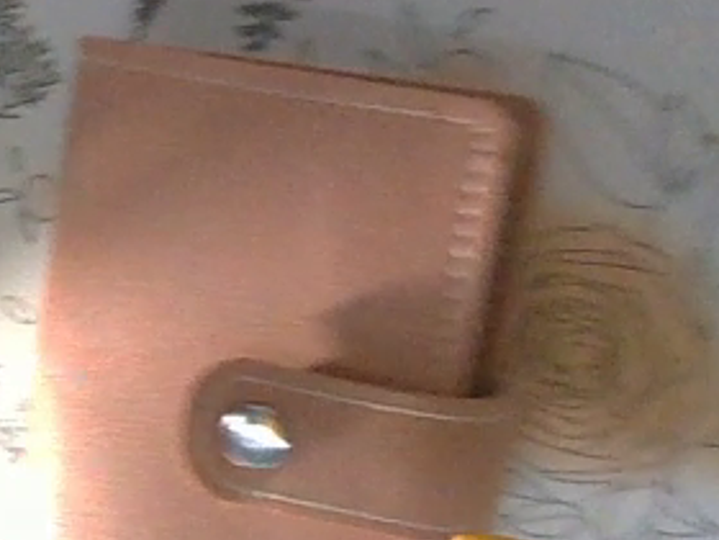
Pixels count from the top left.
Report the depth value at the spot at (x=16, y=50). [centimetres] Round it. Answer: 18 centimetres
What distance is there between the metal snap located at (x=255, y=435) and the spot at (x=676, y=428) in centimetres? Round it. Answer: 6 centimetres
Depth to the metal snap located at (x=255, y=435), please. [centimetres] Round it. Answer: 15 centimetres
